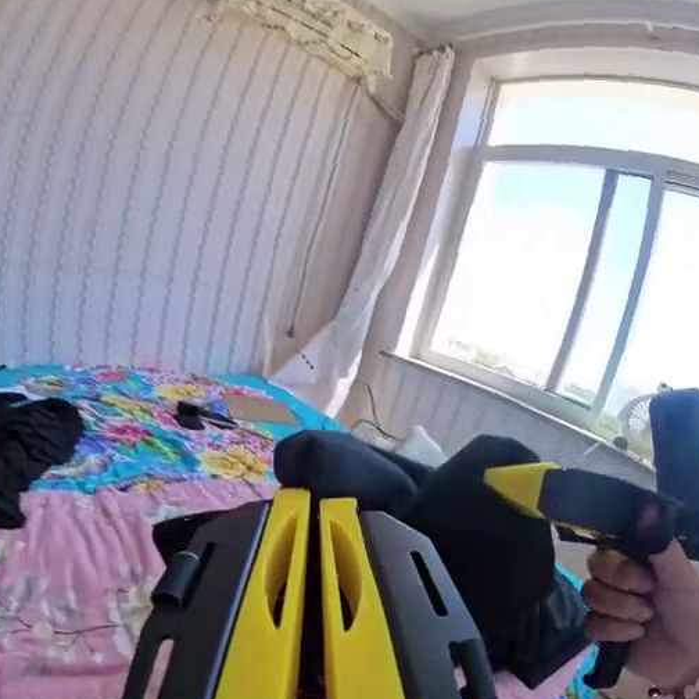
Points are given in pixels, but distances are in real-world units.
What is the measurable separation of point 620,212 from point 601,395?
1026 millimetres

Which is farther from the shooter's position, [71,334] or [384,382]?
[384,382]

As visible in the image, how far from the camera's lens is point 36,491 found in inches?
27.24

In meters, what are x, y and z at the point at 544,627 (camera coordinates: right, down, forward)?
(0.418, 0.520, 0.595)

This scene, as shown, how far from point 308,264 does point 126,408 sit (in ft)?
4.87

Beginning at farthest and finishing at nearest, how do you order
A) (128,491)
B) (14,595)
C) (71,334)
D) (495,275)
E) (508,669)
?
(495,275) → (71,334) → (128,491) → (508,669) → (14,595)

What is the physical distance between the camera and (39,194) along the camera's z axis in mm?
1501

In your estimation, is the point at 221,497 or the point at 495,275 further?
the point at 495,275

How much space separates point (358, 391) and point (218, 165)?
160.0cm

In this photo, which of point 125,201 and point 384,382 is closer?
point 125,201

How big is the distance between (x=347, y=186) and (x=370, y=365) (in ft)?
3.82

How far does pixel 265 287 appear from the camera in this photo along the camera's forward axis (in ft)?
7.78

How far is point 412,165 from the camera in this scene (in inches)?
88.63

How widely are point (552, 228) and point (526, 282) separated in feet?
1.20

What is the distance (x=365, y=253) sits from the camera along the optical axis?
97.94 inches

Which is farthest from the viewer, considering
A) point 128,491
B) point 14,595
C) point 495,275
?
point 495,275

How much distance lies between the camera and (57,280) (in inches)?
64.72

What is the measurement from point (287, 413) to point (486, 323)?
1.30m

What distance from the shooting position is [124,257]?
183.6 cm

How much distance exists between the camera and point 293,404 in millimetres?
2029

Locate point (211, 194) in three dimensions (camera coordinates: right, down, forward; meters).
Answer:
(-0.707, -0.876, 2.036)

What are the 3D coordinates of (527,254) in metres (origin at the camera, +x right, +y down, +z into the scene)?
(1.020, -0.605, 2.213)

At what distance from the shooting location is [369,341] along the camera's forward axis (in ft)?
8.50
